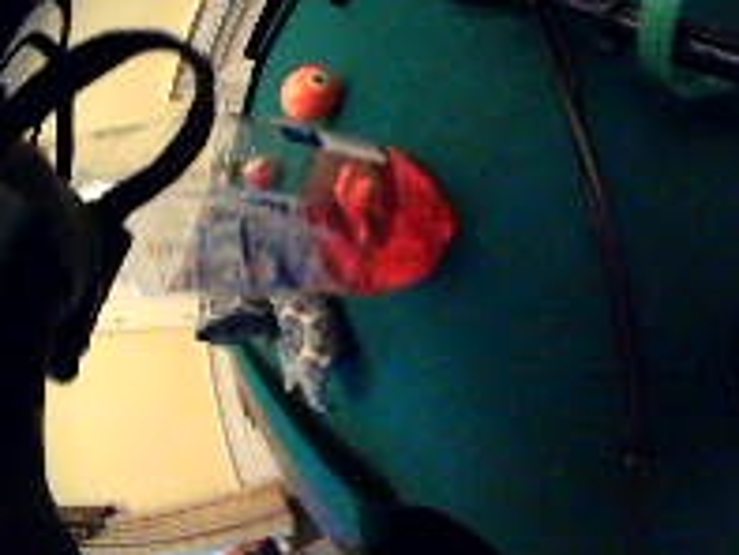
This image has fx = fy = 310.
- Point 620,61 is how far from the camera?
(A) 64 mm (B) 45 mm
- A
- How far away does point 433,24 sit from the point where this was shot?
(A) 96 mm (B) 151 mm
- B
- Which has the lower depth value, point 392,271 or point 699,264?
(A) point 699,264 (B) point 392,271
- A
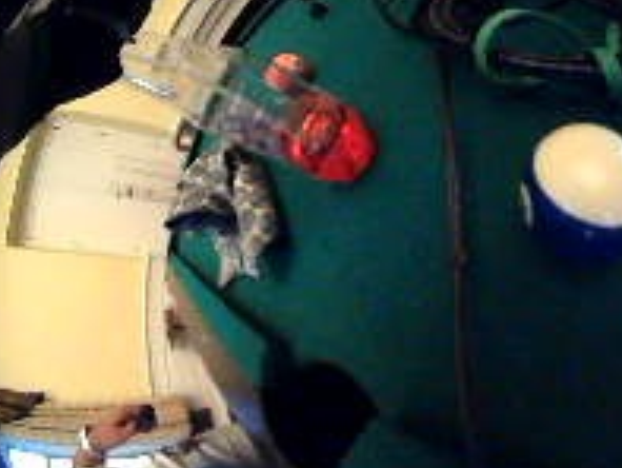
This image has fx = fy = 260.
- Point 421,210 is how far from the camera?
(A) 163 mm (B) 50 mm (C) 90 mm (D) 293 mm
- A
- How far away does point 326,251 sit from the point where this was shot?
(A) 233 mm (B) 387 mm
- A
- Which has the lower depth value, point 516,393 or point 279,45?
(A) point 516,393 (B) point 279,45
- A
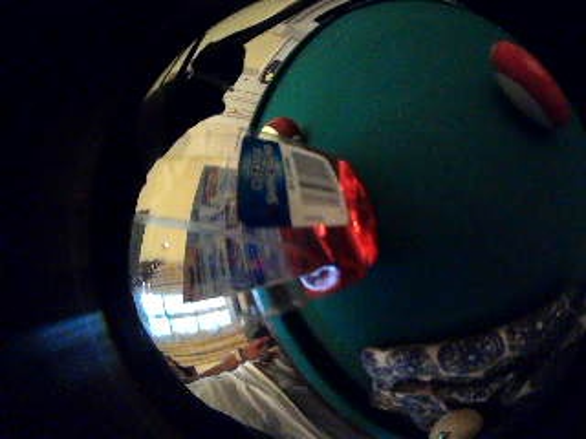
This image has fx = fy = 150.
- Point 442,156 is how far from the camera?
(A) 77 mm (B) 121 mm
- A
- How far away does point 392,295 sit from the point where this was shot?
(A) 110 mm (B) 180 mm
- A
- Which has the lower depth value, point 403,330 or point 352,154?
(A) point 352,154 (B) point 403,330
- B
